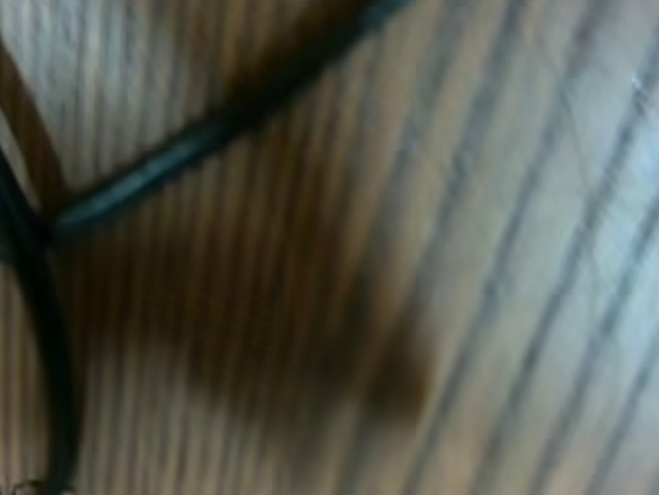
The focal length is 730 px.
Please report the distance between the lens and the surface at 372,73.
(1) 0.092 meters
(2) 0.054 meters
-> 1
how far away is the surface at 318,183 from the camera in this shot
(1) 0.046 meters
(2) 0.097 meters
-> 2
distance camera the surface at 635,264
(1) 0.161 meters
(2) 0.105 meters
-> 2
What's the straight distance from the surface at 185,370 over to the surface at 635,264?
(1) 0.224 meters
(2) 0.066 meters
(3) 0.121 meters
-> 2
